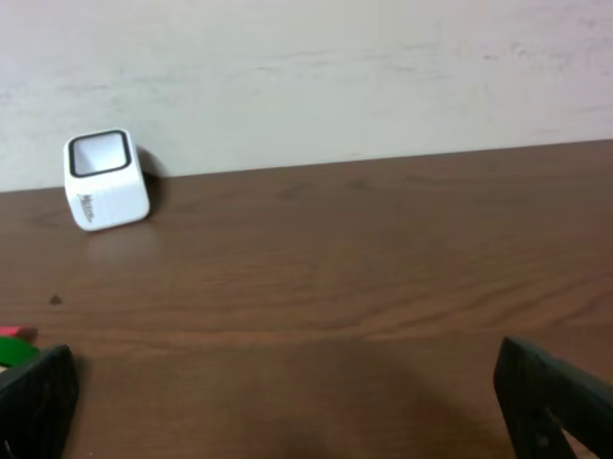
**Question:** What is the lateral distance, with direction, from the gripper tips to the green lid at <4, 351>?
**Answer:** It's 17cm to the left.

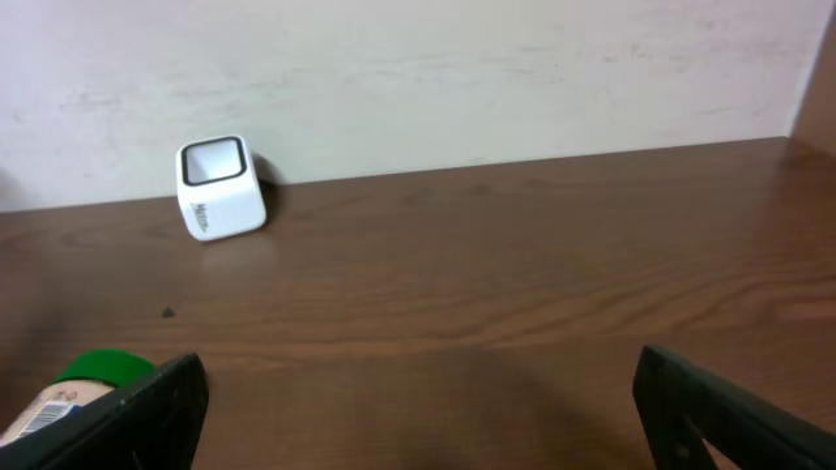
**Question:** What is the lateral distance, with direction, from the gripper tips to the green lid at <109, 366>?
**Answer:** It's 18cm to the left.

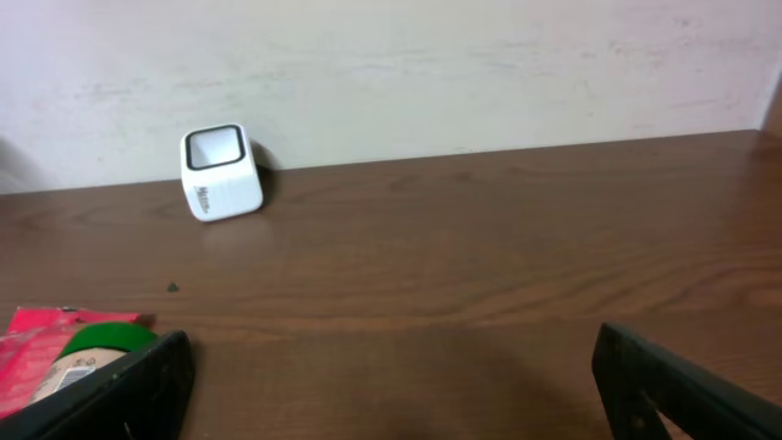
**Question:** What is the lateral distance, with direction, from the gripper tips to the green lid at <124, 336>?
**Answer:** It's 17cm to the left.

